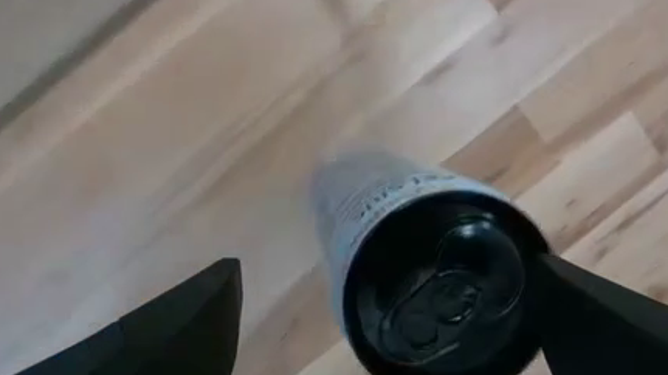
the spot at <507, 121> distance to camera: 278 mm
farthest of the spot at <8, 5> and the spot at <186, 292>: The spot at <8, 5>
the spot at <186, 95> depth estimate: 261 mm
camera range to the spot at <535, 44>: 273 mm
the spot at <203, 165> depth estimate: 267 mm
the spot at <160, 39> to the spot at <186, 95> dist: 30 mm
